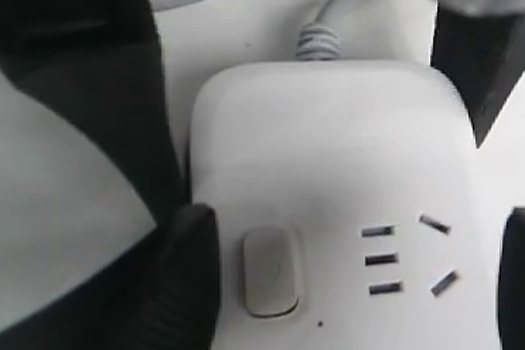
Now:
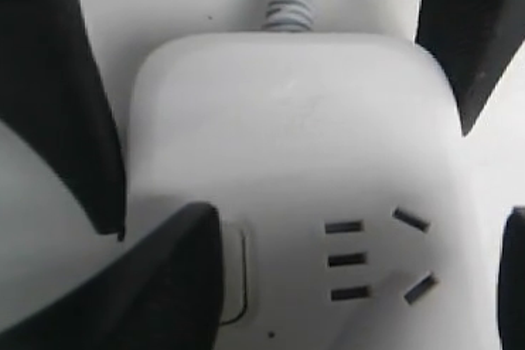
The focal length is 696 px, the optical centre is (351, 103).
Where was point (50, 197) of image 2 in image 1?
[123, 205]
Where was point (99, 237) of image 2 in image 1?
hidden
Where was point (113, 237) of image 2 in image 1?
hidden
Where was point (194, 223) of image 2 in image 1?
on the gripper
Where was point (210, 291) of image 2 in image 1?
on the gripper
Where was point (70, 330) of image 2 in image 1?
on the gripper
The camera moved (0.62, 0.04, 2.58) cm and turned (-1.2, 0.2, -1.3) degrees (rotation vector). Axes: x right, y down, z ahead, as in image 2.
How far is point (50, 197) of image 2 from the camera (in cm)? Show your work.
Match in image 1: (123, 205)
Lens distortion: small
Corrected for the turn = (123, 205) rotated by (1.2, -0.2, 1.3) degrees = (119, 185)
Disparity in x = 119 - 50 = 69 px
Pixels from centre = 119 - 351 = -232 px
Depth = (focal length * move right - pixels from centre * move ahead) / disparity = (696 * 0.62 - (-232) * 2.58) / 69 = (431.52 - (-598.56)) / 69 = 1030.08 / 69 = 14.9 cm
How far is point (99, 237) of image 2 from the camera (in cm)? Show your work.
Match in image 1: hidden, so can't triangulate
Depth by eye: about 15.1 cm
